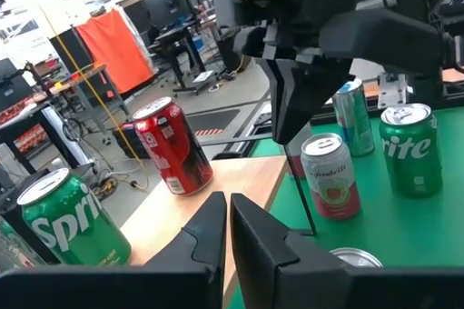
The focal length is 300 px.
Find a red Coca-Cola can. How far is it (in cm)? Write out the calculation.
Pixel: (166, 136)
Endpoints: (151, 158), (194, 136)
Apparent size = √((194 − 151)² + (158 − 136)²) = 48 px
Real size ≈ 6.4 cm
Depth = focal length × real size ÷ apparent size = 300 × 6.4 ÷ 48 = 40.0 cm
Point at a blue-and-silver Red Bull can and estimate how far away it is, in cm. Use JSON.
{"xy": [350, 105], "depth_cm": 50.4}
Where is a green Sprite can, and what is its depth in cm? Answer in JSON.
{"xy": [65, 215], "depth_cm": 27.3}
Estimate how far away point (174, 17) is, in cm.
402.9
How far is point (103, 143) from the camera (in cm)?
402.6
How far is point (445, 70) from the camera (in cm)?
64.1
